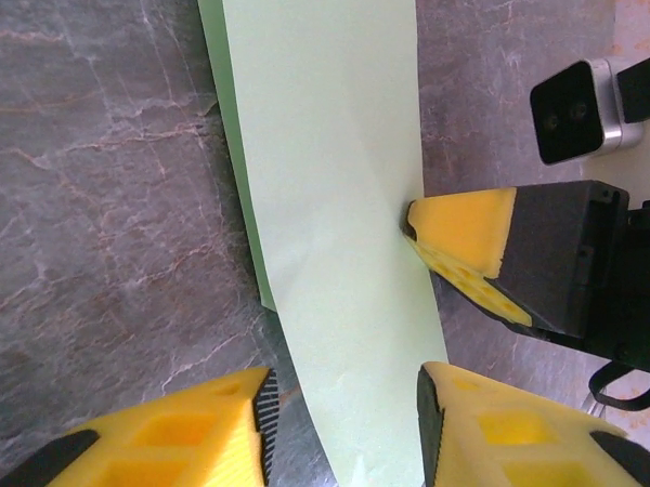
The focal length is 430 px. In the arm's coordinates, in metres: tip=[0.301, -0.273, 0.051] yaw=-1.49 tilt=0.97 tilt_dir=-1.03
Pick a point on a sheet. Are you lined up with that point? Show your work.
Sheet: at (325, 162)
Going straight down, the gripper lands at: (238, 349)
Gap right in the image ≈ 0.034 m
Gap up in the image ≈ 0.052 m
Image right, in the arm's axes = (cos(yaw), sin(yaw)) = (cos(-1.49), sin(-1.49)) = (0.081, -0.997)
Image up, in the arm's axes = (-sin(yaw), cos(yaw)) = (0.997, 0.081)
Move = gap right × image right + gap up × image up = 0.034 × (0.081, -0.997) + 0.052 × (0.997, 0.081) = (0.055, -0.030) m
New position = tip + move = (0.301, -0.273) + (0.055, -0.030) = (0.356, -0.303) m
Distance to move = √(0.055² + (-0.030)²) = 0.063 m
Lined up (within 0.02 m)? 0.063 ≥ 0.02, so no
